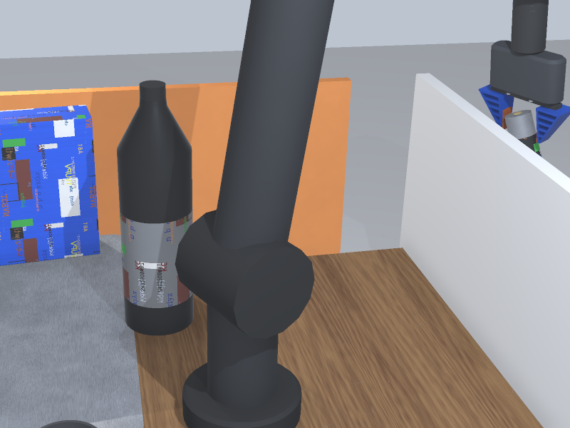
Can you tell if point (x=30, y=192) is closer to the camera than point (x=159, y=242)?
no
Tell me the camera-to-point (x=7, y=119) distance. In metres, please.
1.217 meters
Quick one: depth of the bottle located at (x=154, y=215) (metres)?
1.063 meters
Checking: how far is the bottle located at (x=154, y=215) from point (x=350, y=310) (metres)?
0.304 meters
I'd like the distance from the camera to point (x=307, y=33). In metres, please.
0.814 meters
